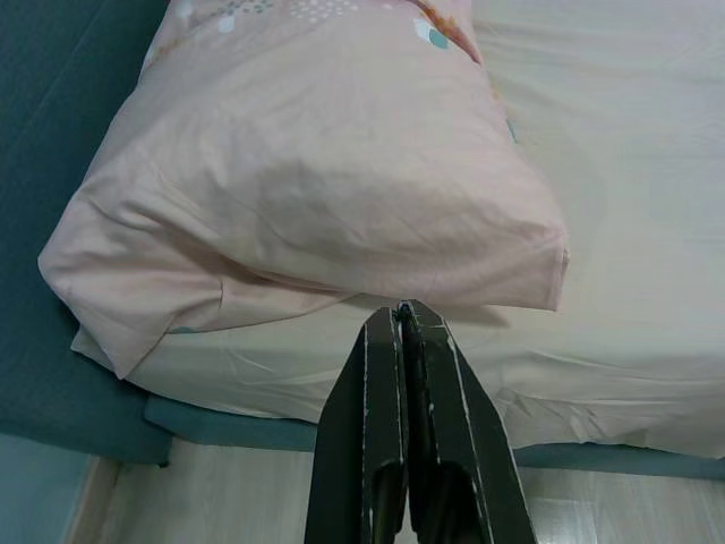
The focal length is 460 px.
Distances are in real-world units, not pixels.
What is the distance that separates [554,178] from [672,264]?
0.131m

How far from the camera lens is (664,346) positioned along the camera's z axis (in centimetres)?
36.3

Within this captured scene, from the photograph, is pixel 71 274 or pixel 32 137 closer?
pixel 71 274

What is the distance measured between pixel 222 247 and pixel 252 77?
0.138m

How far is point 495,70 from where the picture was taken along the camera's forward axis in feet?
1.768

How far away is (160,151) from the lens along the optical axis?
1.072 ft

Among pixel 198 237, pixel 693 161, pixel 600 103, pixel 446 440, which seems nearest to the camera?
pixel 446 440

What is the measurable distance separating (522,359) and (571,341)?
0.042 metres

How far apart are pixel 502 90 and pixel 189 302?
409mm

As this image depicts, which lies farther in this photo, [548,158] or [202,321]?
[548,158]

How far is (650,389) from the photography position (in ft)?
1.255

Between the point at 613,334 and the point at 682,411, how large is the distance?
11.8 centimetres

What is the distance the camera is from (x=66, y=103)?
442 millimetres

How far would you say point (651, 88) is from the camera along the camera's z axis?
0.507 metres

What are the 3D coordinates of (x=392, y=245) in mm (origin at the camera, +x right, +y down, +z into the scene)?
(24, -16, 329)

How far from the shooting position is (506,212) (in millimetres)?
308

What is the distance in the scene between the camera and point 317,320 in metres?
0.405

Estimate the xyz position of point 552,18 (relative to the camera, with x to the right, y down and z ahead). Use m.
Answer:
(0.254, -0.325, 0.589)

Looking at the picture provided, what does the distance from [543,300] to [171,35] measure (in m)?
0.423

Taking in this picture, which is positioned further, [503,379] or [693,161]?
[693,161]

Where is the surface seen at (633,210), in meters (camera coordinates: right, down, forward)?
(0.259, -0.053, 0.422)

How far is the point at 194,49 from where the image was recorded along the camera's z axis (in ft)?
1.338

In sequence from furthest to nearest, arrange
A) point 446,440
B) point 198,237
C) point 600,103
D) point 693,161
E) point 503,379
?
point 600,103
point 693,161
point 503,379
point 198,237
point 446,440
